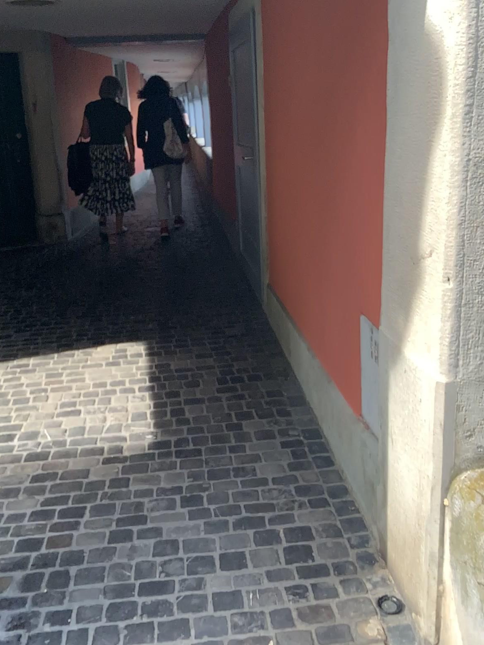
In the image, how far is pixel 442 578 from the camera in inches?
65.2

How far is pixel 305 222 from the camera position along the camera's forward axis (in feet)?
10.2

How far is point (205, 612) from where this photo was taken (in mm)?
2006

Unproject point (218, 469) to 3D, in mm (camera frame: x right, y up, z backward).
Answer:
(-97, -594, -2739)

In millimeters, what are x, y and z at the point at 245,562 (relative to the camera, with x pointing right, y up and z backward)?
(14, -782, -2205)

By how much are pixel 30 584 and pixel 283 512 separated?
875 mm

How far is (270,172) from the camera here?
3900 mm

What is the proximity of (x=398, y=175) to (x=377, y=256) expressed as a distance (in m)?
0.40

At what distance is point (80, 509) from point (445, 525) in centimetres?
140

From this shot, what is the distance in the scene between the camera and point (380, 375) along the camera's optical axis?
2150mm

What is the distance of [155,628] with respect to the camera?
6.41 ft

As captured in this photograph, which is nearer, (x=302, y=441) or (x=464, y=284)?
(x=464, y=284)

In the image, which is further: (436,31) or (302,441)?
(302,441)

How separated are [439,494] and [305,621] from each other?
610mm

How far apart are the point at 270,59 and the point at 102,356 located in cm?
194

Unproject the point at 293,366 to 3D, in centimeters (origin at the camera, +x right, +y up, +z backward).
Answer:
(28, -23, -362)

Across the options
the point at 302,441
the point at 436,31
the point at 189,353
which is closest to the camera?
the point at 436,31

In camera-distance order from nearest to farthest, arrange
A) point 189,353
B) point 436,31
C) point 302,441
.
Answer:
point 436,31 → point 302,441 → point 189,353

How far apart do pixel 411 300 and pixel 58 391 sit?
2321 mm

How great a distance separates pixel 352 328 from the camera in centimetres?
236

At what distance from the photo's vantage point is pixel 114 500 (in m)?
2.55

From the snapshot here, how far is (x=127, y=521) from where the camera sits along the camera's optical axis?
242cm
